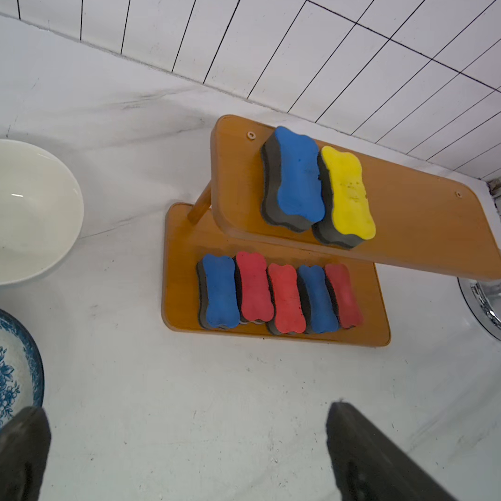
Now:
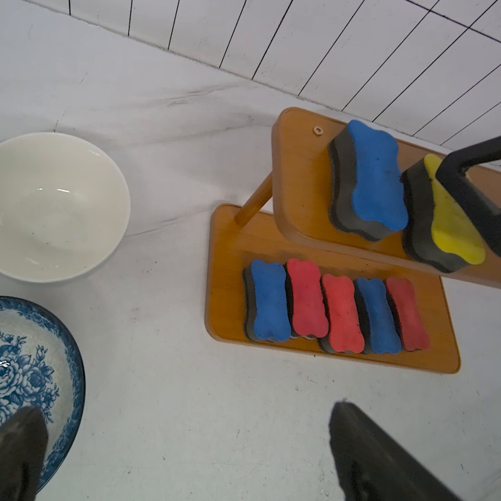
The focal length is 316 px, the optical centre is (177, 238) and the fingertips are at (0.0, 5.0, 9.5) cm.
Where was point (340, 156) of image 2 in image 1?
[269, 158]
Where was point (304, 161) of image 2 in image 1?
[239, 163]
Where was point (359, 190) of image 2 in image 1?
[282, 188]
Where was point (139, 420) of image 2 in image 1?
[100, 410]
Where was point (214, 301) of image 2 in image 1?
[169, 294]
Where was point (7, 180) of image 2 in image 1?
out of view
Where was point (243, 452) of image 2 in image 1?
[200, 431]
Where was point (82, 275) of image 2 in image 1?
[38, 276]
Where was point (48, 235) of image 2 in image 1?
[3, 239]
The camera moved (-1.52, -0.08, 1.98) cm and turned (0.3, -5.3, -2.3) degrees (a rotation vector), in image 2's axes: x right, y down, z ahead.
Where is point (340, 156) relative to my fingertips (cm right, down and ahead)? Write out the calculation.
In image 1: (269, 158)
Lens distortion: small
Corrected for the turn = (269, 158) rotated by (-0.3, 5.3, 2.3) degrees = (305, 162)
Parallax in x = 305 - 340 = -35 px
Pixels from centre = 305 - 177 = 128 px
Depth = (focal length × move right - pixels from centre × move ahead) / parallax = (316 × (-1.52) - 128 × 1.98) / (-35) = (-480.32 - 253.44) / (-35) = -733.76 / (-35) = 21.0 cm
Right of the camera ≈ 10.8 cm
Down from the camera ≈ -5.1 cm
Offset = (right, down, depth) - fingertips = (10.8, -5.1, 21.0) - (0.0, 5.0, 9.5) = (10.8, -10.1, 11.5) cm
Between the fingers? no
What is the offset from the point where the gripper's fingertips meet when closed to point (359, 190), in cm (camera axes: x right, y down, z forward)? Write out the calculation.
In image 1: (282, 188)
Lens distortion: small
Corrected for the turn = (282, 188) rotated by (-0.3, 5.3, 2.3) degrees = (317, 193)
Parallax in x = 317 - 359 = -42 px
Pixels from centre = 317 - 177 = 140 px
Depth = (focal length × move right - pixels from centre × move ahead) / parallax = (316 × (-1.52) - 140 × 1.98) / (-42) = (-480.32 - 277.2) / (-42) = -757.52 / (-42) = 18.0 cm
Right of the camera ≈ 10.3 cm
Down from the camera ≈ -2.6 cm
Offset = (right, down, depth) - fingertips = (10.3, -2.6, 18.0) - (0.0, 5.0, 9.5) = (10.3, -7.6, 8.5) cm
Between the fingers? no
